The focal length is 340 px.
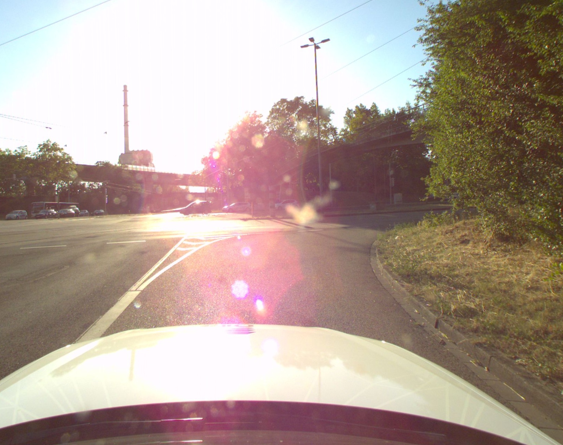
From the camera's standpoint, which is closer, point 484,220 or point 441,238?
point 484,220

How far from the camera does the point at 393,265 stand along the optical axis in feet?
23.0

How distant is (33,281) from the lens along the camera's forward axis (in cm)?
610

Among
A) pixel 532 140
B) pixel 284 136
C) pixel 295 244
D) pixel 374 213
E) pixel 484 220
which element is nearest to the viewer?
pixel 532 140

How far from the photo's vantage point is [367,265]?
8.34 m

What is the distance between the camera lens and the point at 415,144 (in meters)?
28.9

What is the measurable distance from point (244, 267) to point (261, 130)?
66.7 metres

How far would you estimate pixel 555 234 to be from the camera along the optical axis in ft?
18.4

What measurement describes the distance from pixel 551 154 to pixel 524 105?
0.84 metres

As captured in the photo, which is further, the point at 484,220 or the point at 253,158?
the point at 253,158

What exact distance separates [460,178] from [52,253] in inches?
462

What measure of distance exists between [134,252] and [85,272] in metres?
2.74

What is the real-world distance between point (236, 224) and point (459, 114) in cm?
1461

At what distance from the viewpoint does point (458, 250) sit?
8.13 m

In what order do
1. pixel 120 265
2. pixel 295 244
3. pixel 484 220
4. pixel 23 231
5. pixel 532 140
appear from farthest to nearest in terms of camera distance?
pixel 23 231, pixel 295 244, pixel 120 265, pixel 484 220, pixel 532 140

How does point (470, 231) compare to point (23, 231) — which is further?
point (23, 231)

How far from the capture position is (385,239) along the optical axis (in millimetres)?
11874

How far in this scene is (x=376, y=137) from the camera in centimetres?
2936

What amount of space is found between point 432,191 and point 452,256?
2.27m

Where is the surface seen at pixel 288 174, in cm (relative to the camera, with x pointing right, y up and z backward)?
(70, 840, -5967)

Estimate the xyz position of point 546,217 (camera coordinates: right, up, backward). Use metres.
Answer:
(3.82, 0.12, -5.84)

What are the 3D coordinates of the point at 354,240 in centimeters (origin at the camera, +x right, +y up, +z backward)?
(248, -61, -1310)

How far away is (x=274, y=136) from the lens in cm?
6555
